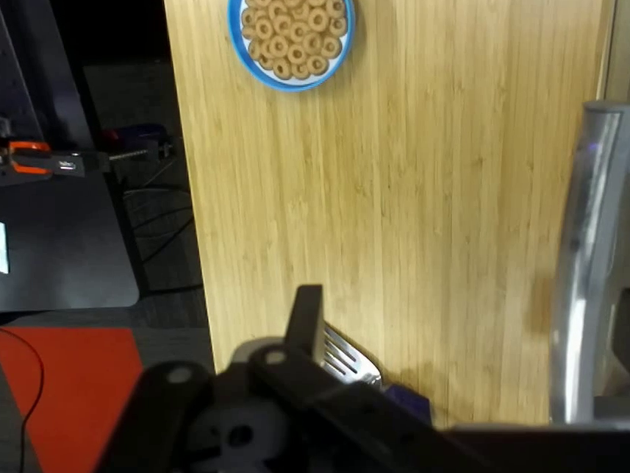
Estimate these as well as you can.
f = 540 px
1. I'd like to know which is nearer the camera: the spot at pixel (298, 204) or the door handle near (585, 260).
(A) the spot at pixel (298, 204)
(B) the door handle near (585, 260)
B
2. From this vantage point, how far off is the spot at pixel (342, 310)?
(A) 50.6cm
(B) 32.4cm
A
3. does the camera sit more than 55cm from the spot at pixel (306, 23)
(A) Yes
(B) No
B
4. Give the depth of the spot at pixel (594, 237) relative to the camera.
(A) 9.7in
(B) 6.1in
B
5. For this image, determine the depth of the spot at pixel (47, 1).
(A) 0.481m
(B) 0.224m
A
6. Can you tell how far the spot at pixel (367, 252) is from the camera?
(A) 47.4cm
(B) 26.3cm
A
